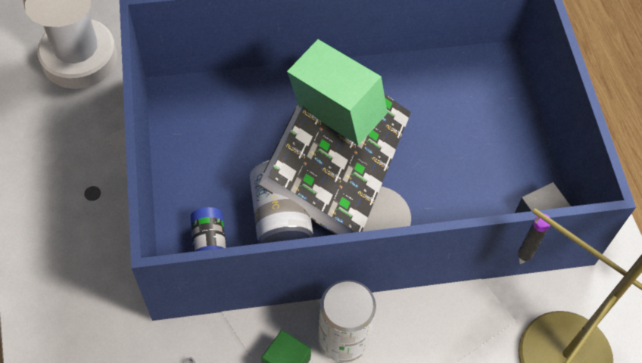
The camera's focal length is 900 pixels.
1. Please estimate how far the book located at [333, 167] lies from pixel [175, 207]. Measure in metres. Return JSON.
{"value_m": 0.232}
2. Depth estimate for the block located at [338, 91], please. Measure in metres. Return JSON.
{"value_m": 1.119}
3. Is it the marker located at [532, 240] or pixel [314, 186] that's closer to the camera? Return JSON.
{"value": "marker located at [532, 240]"}
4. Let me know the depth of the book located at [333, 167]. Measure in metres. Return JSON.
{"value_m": 1.195}
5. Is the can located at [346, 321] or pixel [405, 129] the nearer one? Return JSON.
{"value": "can located at [346, 321]"}
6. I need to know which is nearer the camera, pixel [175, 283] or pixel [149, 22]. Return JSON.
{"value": "pixel [175, 283]"}
